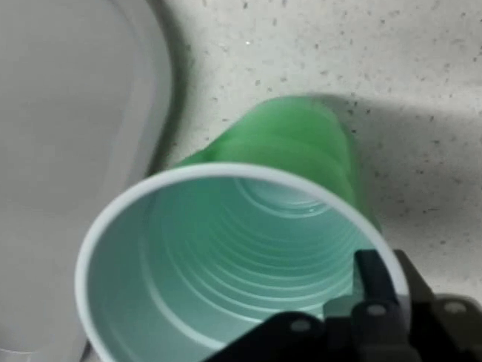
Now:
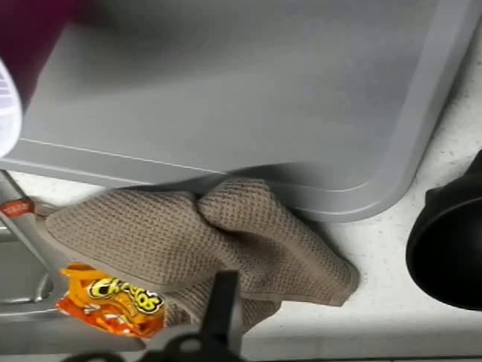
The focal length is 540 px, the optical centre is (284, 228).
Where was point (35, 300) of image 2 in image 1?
out of view
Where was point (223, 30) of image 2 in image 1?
out of view
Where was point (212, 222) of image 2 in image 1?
out of view
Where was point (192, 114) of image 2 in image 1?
out of view
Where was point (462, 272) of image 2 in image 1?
out of view
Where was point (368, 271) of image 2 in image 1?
out of view
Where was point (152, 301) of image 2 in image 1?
out of view
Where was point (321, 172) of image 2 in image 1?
out of view
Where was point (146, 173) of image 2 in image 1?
out of view
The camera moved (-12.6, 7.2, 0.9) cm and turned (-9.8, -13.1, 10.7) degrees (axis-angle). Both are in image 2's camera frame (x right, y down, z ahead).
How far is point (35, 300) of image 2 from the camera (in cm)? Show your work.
In image 1: out of view, so can't triangulate
Depth ≈ 59.3 cm
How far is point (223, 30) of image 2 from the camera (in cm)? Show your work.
In image 1: out of view, so can't triangulate
Depth ≈ 32.4 cm
